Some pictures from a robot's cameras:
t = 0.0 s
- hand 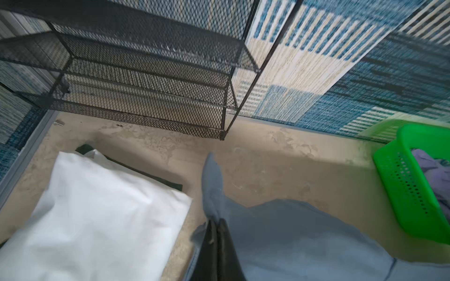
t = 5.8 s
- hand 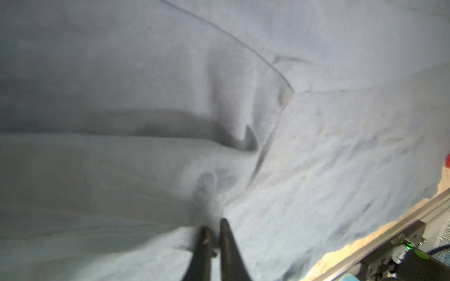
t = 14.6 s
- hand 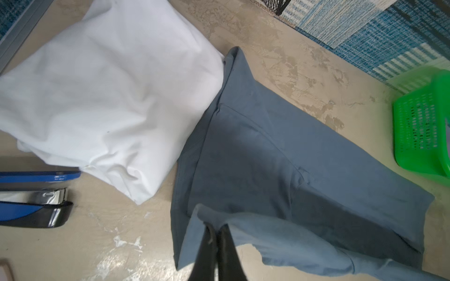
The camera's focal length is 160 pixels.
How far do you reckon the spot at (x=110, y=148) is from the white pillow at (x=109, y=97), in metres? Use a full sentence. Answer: Taking depth into account, the spot at (x=110, y=148) and the white pillow at (x=109, y=97) are 0.064 m apart.
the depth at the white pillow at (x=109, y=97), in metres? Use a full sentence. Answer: In this image, the depth of the white pillow at (x=109, y=97) is roughly 0.203 m.
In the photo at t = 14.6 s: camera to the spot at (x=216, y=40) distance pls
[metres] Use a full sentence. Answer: The spot at (x=216, y=40) is at a depth of 0.333 m.
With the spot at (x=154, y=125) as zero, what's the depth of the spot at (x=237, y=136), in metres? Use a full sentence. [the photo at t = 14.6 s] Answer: Relative to the spot at (x=154, y=125), the spot at (x=237, y=136) is further back by 0.099 m.
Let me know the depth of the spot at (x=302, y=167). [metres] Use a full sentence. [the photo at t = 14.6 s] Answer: The spot at (x=302, y=167) is at a depth of 0.339 m.
